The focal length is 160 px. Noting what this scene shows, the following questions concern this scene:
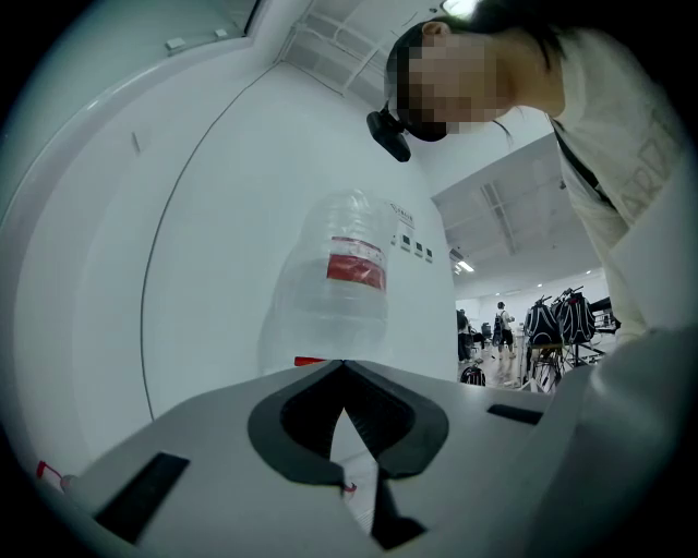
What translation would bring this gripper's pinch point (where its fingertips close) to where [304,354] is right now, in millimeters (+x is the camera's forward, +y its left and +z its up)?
(237, 109, -120)

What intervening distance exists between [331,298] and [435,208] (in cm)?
170.2

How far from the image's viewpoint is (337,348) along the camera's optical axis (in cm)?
34.1

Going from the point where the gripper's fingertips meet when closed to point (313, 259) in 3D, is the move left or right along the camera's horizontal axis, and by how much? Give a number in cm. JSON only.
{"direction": "left", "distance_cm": 9.2}

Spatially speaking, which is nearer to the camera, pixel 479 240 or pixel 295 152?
pixel 295 152

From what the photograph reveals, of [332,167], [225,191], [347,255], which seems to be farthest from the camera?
[332,167]

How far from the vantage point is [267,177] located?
21.07 inches

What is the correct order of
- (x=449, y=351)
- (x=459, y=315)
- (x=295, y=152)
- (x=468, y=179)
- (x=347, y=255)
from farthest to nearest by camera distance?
(x=459, y=315)
(x=468, y=179)
(x=449, y=351)
(x=295, y=152)
(x=347, y=255)

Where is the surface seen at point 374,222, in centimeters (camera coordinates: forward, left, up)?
(41.8, -6.7, 14.9)

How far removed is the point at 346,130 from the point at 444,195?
1.175m

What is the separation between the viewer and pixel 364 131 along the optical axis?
1098 millimetres

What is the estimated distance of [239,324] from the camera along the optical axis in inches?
15.65

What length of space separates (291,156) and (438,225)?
141.6 centimetres

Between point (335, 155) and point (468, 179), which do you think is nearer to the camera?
point (335, 155)

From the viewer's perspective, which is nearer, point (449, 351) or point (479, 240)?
point (449, 351)

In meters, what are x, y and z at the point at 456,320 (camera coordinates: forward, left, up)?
(1.241, -0.922, -0.364)

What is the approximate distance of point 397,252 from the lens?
90.1cm

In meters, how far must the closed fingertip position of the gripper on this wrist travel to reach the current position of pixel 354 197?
0.399

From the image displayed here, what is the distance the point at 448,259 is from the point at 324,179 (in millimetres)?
1300

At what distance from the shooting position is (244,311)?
1.360ft

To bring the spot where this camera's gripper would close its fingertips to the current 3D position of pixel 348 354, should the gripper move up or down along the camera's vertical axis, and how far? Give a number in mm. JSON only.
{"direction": "down", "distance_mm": 115}

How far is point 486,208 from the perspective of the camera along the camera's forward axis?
293.9cm

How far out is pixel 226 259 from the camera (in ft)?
1.346

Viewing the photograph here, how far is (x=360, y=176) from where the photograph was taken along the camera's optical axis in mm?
872

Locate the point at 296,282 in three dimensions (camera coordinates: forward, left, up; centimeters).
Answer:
(39.5, 13.1, -1.0)

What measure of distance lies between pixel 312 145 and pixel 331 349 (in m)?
0.943

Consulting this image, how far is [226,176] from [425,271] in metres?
1.181
